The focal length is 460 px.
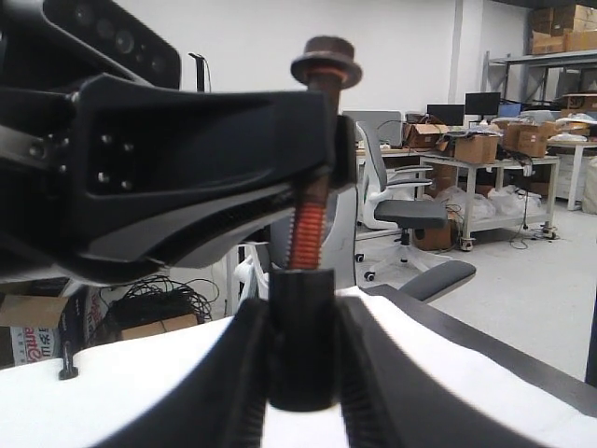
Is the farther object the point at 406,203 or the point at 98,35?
the point at 406,203

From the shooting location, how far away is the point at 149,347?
64.4 centimetres

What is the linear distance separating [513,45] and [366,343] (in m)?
6.995

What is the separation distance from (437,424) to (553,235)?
414.7 centimetres

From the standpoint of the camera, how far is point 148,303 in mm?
2005

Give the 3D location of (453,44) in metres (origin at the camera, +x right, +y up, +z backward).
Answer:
(1.944, 1.981, -5.776)

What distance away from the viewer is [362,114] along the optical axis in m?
3.655

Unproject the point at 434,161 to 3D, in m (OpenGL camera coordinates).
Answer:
(1.028, 0.314, -3.478)

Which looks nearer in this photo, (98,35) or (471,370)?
(98,35)

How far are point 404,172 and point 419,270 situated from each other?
30.51 inches

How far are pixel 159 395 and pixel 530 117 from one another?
5300mm

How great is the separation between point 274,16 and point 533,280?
3.494 meters

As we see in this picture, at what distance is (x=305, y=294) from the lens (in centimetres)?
10.8

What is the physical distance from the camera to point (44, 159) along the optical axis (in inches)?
5.01

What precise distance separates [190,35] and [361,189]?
2.446m

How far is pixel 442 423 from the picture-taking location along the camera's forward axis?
6.5 cm

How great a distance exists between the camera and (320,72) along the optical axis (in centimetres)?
12.1

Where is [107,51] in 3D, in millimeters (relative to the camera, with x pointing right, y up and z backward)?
(-77, 61, -186)

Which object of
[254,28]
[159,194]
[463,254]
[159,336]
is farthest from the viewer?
[254,28]

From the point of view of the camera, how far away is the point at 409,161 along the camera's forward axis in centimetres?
355.2

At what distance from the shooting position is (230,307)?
6.099 ft

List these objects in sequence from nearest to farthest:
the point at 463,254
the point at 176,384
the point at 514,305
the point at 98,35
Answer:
1. the point at 98,35
2. the point at 176,384
3. the point at 514,305
4. the point at 463,254

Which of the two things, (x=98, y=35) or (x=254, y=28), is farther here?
(x=254, y=28)
